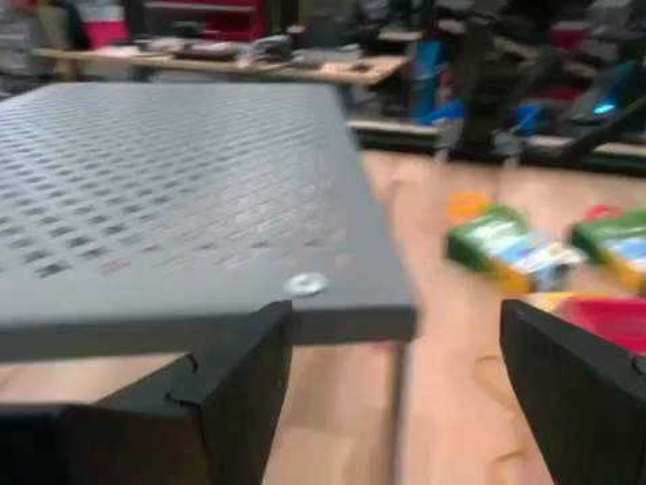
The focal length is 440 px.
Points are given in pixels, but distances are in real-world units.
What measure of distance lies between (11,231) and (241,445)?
0.390 ft

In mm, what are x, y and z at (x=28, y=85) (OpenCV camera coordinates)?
(-1537, -823, 2412)

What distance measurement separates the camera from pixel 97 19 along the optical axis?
2246 millimetres

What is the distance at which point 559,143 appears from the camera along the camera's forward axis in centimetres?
68.2

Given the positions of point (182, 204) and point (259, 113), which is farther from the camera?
point (259, 113)

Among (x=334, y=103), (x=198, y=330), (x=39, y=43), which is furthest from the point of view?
(x=39, y=43)

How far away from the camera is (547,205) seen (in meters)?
0.534

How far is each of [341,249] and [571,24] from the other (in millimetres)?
446

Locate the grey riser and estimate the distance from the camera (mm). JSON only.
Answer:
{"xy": [156, 202], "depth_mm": 166}

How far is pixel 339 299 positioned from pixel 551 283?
0.313 m

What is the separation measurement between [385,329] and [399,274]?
0.055 feet

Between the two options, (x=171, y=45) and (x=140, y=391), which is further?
(x=171, y=45)

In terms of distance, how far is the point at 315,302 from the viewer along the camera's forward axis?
0.366 feet

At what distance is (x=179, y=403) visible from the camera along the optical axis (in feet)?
0.201

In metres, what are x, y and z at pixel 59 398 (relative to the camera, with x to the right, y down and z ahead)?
(-0.165, 0.098, 0.286)

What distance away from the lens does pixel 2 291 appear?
0.118m

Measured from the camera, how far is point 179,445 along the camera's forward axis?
0.055m

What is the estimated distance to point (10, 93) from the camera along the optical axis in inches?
96.34
